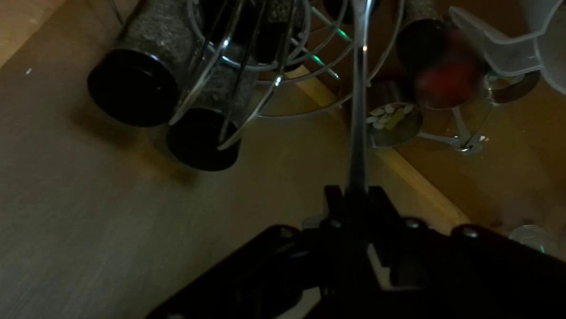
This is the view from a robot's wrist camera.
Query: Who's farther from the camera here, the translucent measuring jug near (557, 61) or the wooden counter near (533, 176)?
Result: wooden counter
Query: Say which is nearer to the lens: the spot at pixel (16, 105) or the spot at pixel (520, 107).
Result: spot at pixel (16, 105)
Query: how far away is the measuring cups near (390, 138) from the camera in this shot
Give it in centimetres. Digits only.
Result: 47.4
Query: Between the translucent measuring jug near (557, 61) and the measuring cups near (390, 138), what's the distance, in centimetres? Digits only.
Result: 21.1
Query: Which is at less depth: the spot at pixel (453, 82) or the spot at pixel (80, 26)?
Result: spot at pixel (80, 26)
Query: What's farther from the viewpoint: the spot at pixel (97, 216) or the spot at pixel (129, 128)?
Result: spot at pixel (129, 128)
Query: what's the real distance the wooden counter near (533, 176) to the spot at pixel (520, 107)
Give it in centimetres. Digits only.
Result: 15.9
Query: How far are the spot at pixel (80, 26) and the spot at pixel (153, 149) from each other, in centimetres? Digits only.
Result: 10.1
